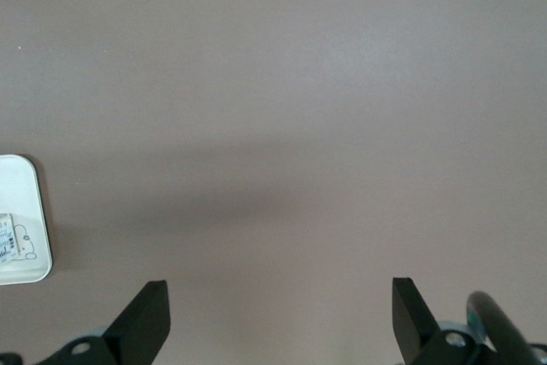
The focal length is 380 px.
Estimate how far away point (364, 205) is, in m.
0.64
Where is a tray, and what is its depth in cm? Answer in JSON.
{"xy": [30, 215], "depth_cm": 62.4}
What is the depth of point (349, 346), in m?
0.67
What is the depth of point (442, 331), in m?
0.12
